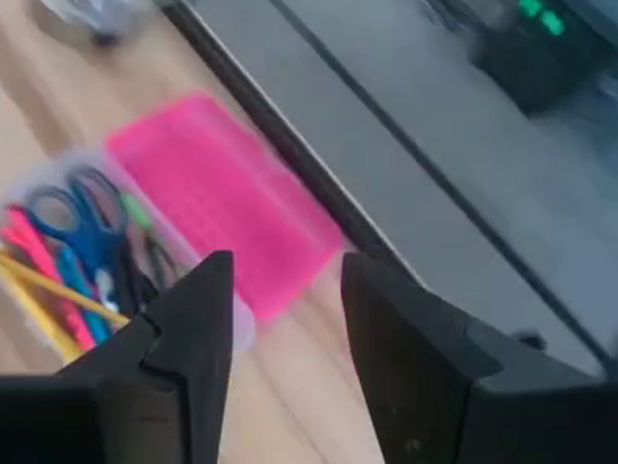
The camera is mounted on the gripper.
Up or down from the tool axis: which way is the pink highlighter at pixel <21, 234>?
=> down
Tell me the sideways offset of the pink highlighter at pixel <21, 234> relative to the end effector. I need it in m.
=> left 0.18 m
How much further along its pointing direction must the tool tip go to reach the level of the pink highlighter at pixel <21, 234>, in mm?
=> ~264 mm
